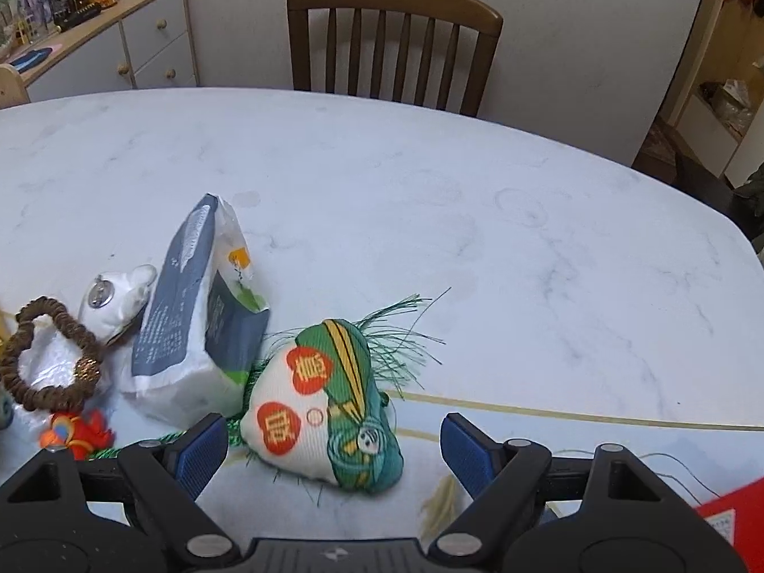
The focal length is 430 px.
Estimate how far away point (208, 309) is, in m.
0.17
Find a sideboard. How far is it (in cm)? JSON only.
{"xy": [112, 36], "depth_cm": 59.4}
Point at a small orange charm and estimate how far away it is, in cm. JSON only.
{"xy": [78, 432], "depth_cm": 18.1}
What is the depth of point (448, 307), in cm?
25.0
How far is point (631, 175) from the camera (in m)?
0.35
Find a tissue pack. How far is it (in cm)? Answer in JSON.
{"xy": [191, 315], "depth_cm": 16.9}
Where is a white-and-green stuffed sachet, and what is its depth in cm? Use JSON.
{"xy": [328, 412], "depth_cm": 17.0}
